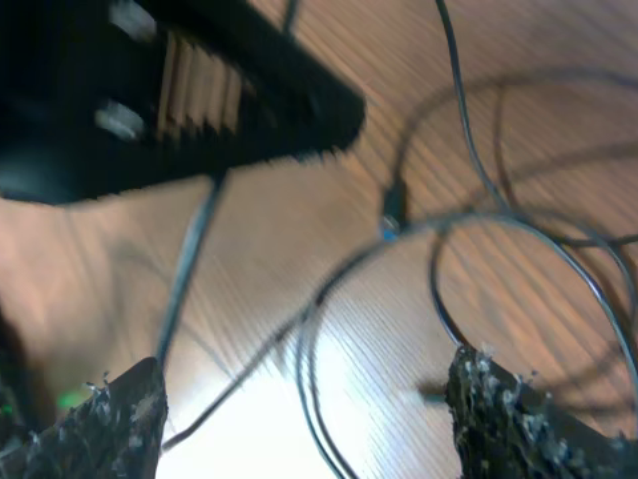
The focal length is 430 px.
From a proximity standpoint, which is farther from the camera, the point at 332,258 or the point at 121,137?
the point at 332,258

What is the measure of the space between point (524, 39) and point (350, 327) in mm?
257

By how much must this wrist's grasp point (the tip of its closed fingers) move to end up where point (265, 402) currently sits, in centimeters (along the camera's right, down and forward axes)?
(-3.8, 9.6, 24.7)

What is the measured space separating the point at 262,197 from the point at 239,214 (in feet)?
0.087

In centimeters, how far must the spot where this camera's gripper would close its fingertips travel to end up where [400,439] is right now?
24.1

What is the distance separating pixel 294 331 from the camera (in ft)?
1.136

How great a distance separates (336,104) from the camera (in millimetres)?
122

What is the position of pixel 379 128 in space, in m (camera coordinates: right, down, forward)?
(0.049, -0.092, 0.360)

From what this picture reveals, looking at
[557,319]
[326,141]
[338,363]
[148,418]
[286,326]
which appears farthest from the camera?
[286,326]

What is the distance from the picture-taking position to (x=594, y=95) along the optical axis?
1.014ft

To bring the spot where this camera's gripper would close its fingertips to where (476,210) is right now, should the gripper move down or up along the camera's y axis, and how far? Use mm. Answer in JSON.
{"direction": "up", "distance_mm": 55}

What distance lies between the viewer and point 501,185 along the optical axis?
317mm

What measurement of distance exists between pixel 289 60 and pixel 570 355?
0.265 m

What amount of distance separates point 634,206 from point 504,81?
0.126 meters

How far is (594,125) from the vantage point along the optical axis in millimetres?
305

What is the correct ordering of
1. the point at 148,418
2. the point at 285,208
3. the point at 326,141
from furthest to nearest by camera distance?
the point at 285,208 > the point at 326,141 > the point at 148,418

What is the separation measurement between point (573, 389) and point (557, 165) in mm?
148

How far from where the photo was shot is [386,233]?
1.110ft

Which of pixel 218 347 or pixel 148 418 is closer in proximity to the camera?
pixel 148 418

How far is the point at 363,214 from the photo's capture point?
0.348 m

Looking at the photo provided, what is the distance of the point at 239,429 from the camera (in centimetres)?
34.4

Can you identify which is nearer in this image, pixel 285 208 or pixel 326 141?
pixel 326 141

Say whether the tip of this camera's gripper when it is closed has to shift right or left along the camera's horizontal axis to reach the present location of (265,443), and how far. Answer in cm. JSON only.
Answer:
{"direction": "left", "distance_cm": 3.7}

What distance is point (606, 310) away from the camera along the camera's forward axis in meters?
0.278

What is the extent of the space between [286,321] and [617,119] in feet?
0.908

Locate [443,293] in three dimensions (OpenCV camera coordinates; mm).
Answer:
(88, 39, 314)

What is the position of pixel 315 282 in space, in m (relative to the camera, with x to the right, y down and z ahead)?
(-0.003, 0.035, 0.349)
